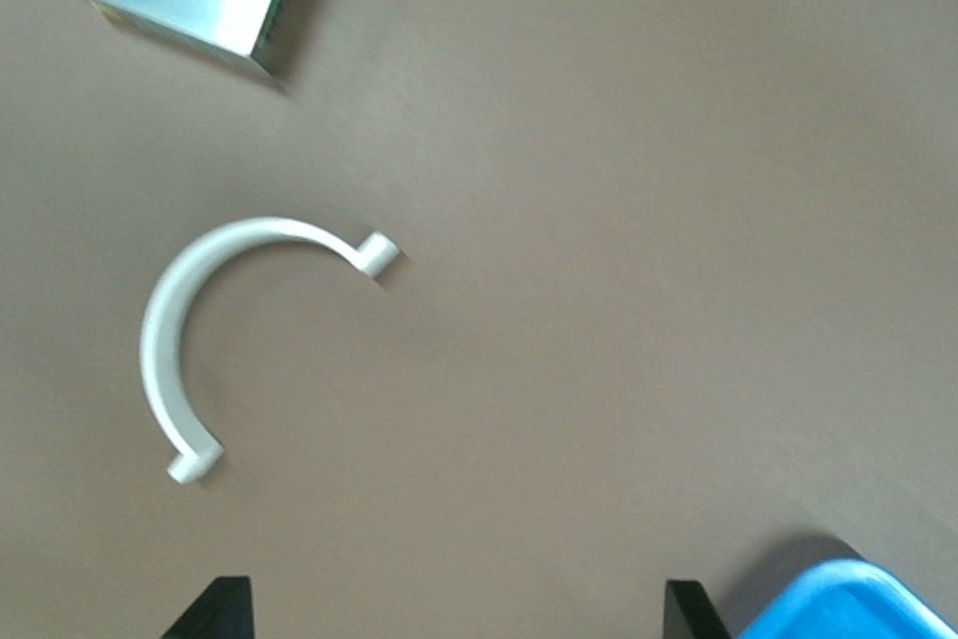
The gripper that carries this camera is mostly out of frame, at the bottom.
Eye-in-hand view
Prompt: how far do my fingers have to go to hit the glossy blue tray near (x=847, y=623), each way
Answer in inches. Round it.
Response: 8 to the right, 5 down and 9 forward

Prompt: How much higher or lower than the tool line is the white curved bracket near (x=174, y=295), as seen by the wrist camera (inches)? Round it.
Response: 3 up

Prompt: How far left or right should I steer the arm to line up with the white curved bracket near (x=174, y=295) (inches)? Round it.
Response: 8 to the left

